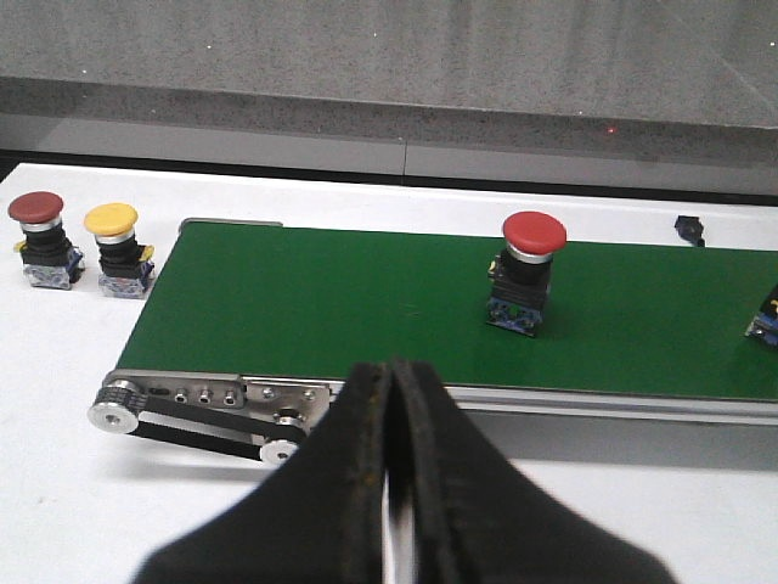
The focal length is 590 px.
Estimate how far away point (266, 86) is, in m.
0.60
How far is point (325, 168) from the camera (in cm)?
65.3
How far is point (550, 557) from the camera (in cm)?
6.0
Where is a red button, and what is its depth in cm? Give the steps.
Position in the image: (531, 267)
Edge pixels: (505, 328), (539, 213)
Size in pixels = √((539 − 505)² + (328 − 213)²) = 120 px
True size ≈ 7.8 cm
Distance from the camera = focal length × true size ÷ size in pixels = 590 × 7.8 ÷ 120 = 38.4 cm
